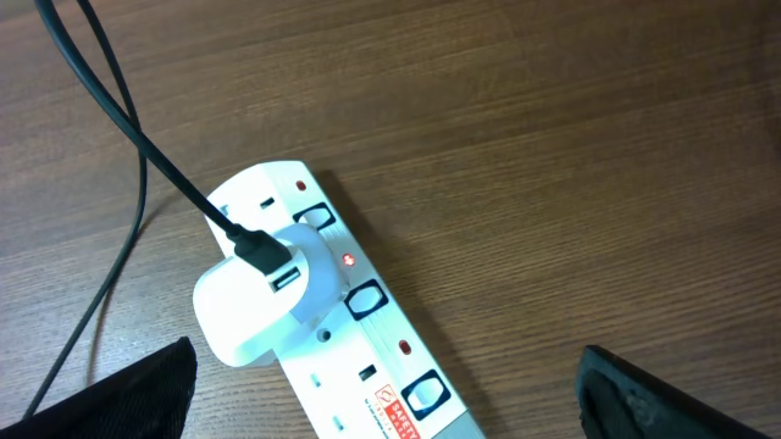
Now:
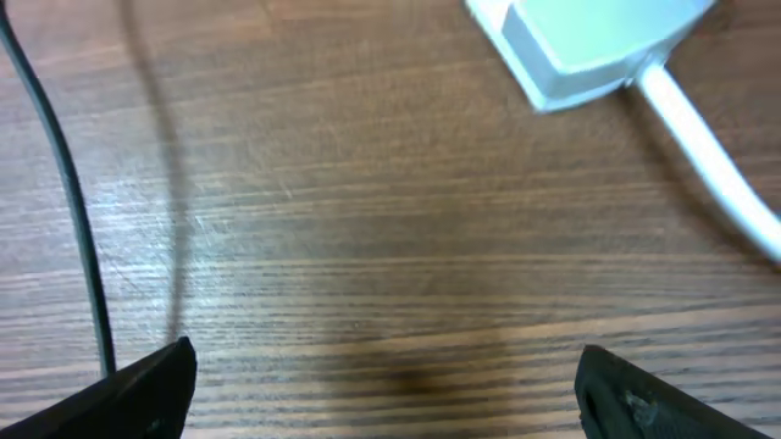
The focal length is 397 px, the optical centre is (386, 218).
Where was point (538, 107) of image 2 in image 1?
out of view
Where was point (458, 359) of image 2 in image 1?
out of view
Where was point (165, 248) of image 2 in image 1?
out of view
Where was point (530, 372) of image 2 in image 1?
out of view
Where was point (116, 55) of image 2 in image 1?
out of view
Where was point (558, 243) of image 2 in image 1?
out of view
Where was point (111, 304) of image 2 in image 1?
out of view
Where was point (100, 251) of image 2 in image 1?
out of view
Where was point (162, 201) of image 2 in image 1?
out of view
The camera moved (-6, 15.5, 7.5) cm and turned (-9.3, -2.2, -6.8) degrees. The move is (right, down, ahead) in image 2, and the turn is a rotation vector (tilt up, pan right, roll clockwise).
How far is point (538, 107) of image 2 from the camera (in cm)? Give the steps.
Match in image 1: out of view, so can't triangulate
Estimated depth ~ 13.5 cm
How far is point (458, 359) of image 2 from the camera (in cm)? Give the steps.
Match in image 1: out of view, so can't triangulate
Estimated depth ~ 12.3 cm
